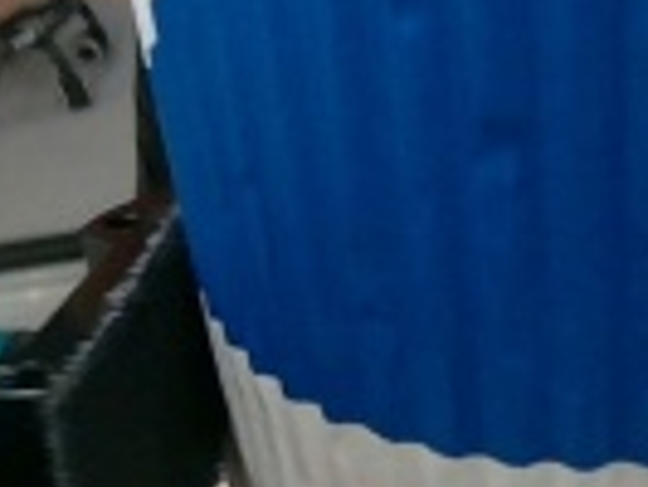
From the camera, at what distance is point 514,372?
2.66 inches

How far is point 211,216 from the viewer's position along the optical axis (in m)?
0.080

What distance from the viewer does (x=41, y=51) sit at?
228.9 cm

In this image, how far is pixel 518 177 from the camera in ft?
0.204

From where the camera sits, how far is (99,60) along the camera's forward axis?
2.280m

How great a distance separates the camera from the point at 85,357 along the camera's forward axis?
0.082 metres

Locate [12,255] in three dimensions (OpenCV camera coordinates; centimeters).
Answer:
(-44.6, 2.1, 165.1)

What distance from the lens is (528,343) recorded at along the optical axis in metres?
0.066

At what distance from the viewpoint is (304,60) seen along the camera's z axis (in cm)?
6.5

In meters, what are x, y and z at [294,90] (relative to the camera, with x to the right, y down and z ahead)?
(-0.001, -0.009, 0.067)

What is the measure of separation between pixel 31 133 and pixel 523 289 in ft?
6.773

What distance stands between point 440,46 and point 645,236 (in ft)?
0.054

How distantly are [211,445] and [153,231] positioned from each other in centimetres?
2.0

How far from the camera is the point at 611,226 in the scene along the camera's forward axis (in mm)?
62

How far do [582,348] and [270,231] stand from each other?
0.023m

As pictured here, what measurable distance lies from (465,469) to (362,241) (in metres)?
0.018

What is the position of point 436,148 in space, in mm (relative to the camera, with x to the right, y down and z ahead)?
(7, -6, 63)

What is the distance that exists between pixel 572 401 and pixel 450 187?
16 millimetres
